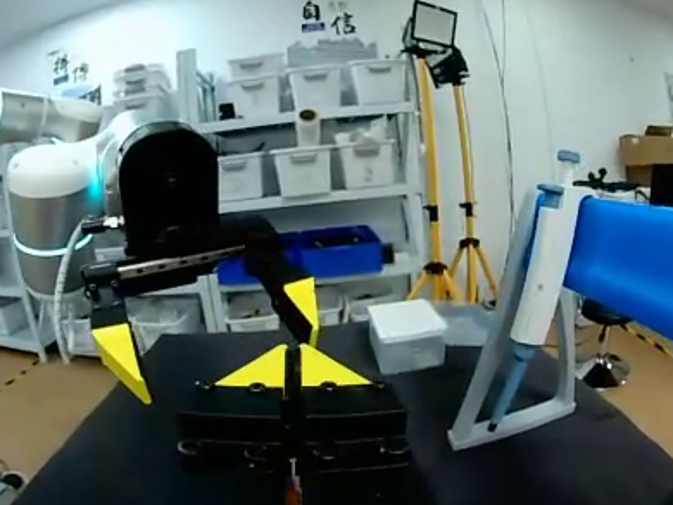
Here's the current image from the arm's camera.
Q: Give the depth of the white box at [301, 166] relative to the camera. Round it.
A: Approximately 1.72 m
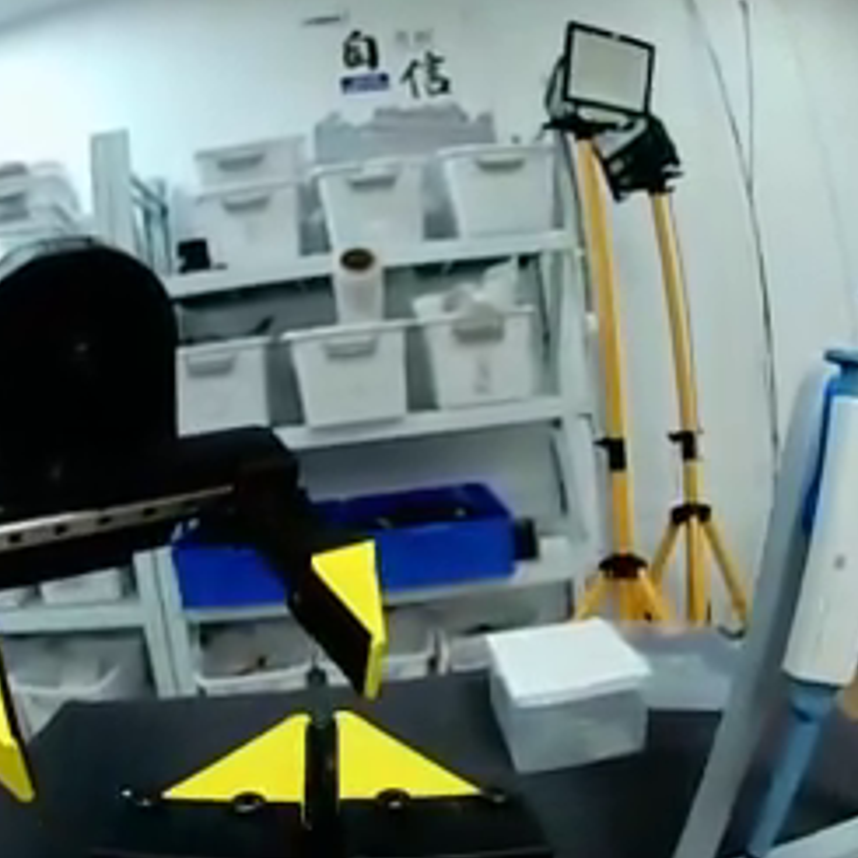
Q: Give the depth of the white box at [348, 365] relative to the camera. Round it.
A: Approximately 1.73 m
